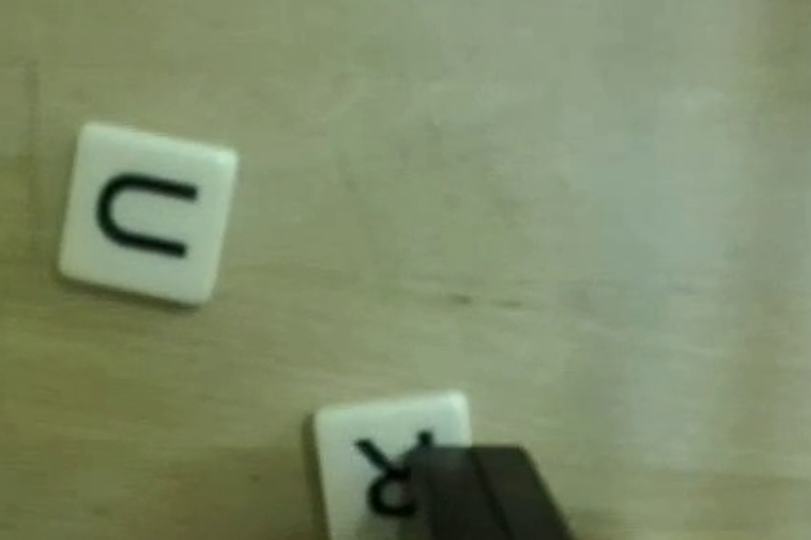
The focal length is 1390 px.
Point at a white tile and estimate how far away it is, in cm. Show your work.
Location: (152, 182)
Edges: (69, 198), (226, 230)
Size in the image = sqrt((226 - 69)**2 + (230 - 198)**2) = 160 px
True size ~ 1.9 cm
Distance from the camera = focal length * true size / size in the image = 1390 * 1.9 / 160 = 16.5 cm
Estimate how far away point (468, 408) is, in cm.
17.1
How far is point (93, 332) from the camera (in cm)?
17.2
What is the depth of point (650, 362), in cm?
16.8
